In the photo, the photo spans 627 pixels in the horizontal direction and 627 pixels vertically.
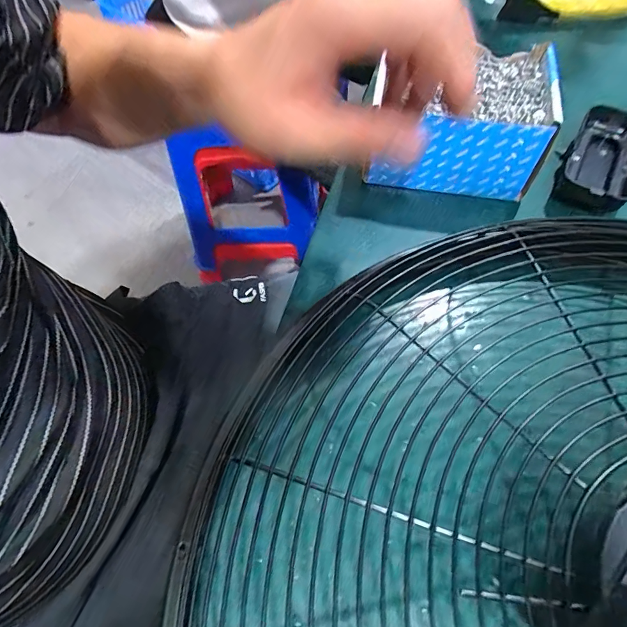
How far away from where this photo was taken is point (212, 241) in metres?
1.058

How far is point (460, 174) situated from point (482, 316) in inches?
4.67

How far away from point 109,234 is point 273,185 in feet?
1.764

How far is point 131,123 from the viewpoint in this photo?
1.017 ft

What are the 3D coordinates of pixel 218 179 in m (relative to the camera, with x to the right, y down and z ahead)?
(-0.284, -0.400, 1.219)

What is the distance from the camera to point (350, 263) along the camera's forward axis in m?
0.319

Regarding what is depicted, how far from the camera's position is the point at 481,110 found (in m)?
0.298

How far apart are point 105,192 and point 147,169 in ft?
0.487

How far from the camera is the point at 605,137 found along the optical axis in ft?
1.165

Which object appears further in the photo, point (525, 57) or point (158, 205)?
point (158, 205)

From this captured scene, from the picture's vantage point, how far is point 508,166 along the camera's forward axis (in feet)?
1.004

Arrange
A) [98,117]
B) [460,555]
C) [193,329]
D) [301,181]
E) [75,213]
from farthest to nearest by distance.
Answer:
[75,213], [301,181], [193,329], [98,117], [460,555]

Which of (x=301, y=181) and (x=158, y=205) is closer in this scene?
(x=301, y=181)

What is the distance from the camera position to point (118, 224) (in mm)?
1290

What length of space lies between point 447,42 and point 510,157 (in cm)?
16.4

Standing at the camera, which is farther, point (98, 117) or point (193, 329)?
point (193, 329)

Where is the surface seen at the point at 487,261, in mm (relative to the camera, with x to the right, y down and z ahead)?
(122, -37, 288)

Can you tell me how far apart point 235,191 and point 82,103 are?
1075 millimetres

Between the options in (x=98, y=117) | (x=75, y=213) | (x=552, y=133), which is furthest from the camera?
(x=75, y=213)

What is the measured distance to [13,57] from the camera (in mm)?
266

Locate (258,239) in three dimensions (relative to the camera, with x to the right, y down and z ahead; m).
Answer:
(-0.143, -0.194, 1.070)

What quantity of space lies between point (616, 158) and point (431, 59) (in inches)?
9.63

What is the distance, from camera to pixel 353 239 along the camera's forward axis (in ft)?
1.069
